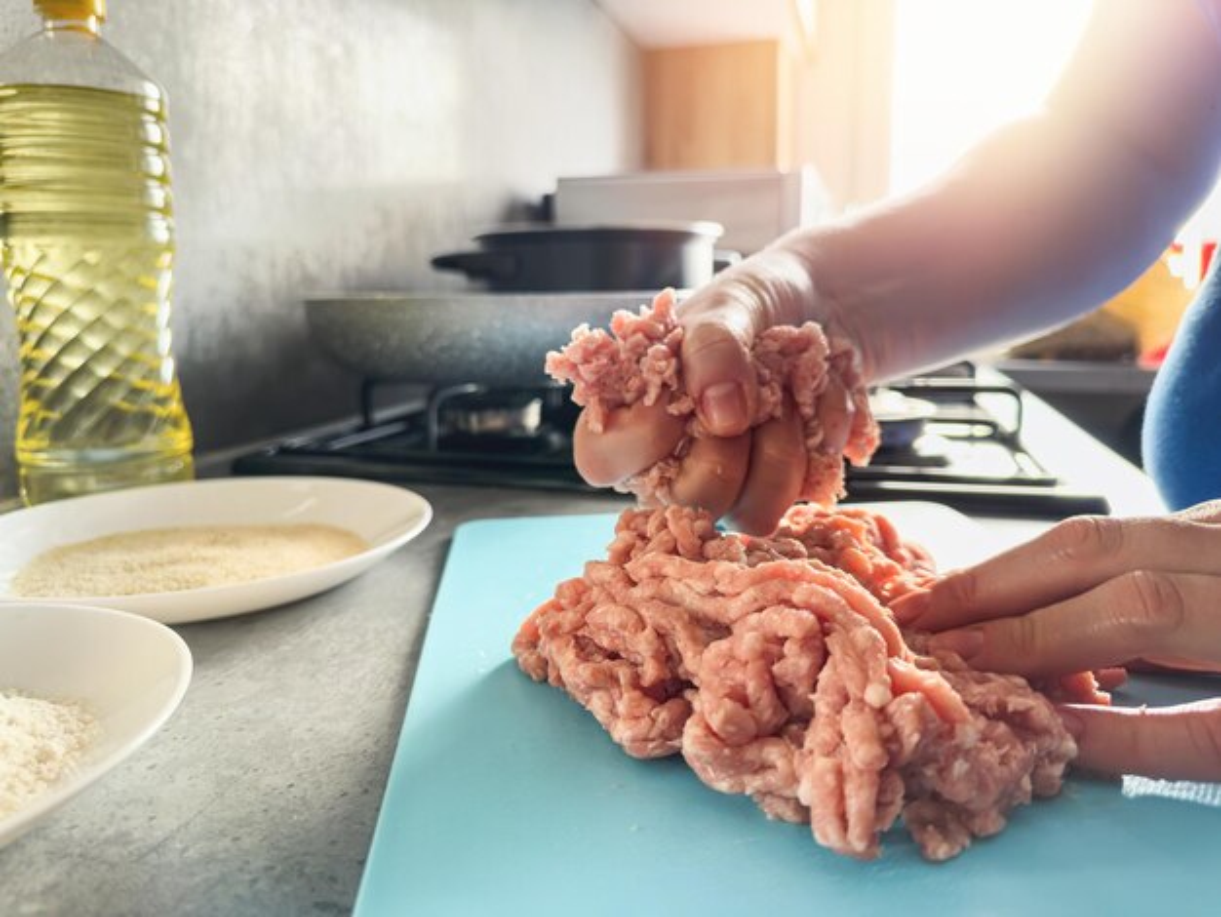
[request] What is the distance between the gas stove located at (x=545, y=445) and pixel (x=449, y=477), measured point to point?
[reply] 10.2 cm
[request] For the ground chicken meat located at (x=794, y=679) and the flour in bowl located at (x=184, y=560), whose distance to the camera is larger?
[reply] the flour in bowl
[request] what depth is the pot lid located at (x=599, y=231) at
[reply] 93.9 cm
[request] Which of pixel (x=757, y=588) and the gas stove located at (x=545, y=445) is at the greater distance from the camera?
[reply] the gas stove located at (x=545, y=445)
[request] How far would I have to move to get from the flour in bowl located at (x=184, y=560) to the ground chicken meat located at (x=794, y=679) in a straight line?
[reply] 31.3 cm
